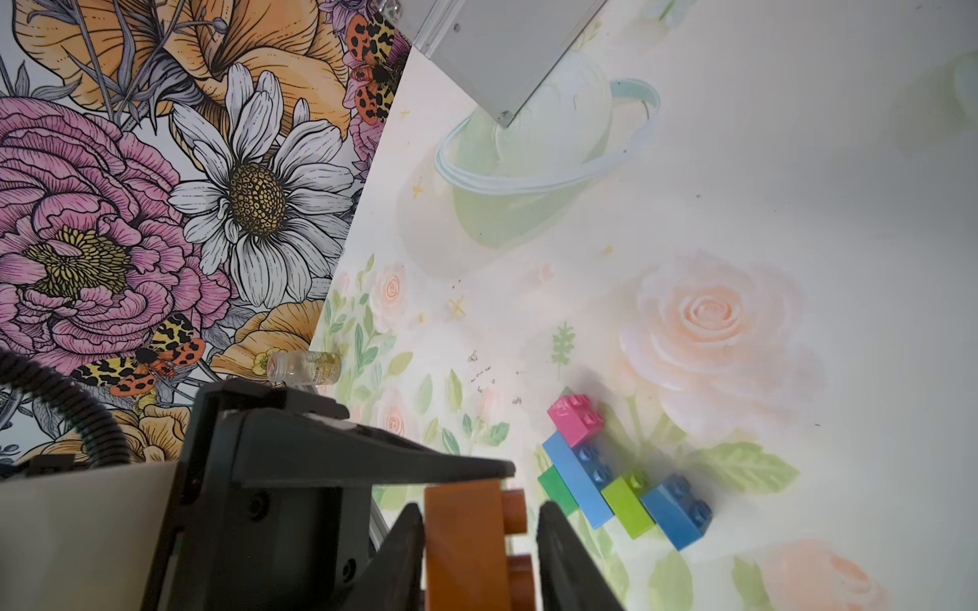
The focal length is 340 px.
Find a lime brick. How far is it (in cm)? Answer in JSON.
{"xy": [630, 502], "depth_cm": 23.2}
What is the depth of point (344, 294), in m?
0.603
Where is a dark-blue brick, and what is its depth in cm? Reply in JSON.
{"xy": [678, 510], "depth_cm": 21.1}
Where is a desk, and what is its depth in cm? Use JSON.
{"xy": [742, 212], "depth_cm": 24.1}
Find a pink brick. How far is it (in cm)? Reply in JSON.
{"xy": [574, 421], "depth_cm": 26.7}
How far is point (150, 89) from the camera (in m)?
0.443
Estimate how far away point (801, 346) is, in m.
0.213
